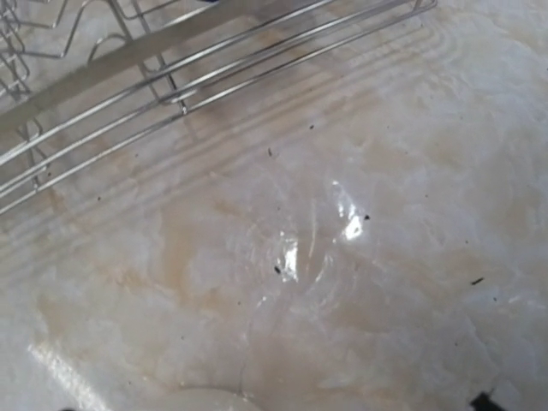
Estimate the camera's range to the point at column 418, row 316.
About 23.5 centimeters from the camera.
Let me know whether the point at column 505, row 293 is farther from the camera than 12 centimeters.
Yep.
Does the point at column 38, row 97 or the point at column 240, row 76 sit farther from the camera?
Farther: the point at column 240, row 76
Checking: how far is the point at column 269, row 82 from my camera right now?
About 30.1 centimeters.
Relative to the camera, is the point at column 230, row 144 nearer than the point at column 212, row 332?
Nope.
